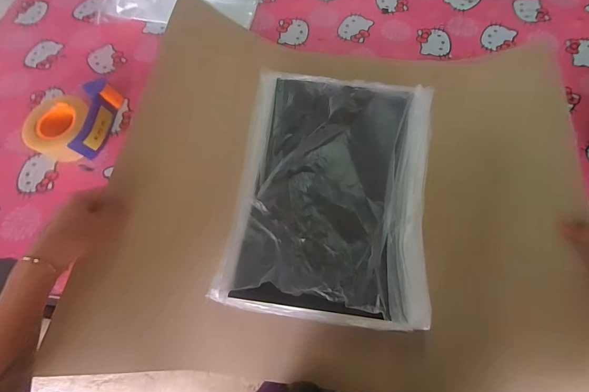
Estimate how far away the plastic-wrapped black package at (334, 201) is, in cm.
51.7
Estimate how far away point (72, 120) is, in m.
0.590
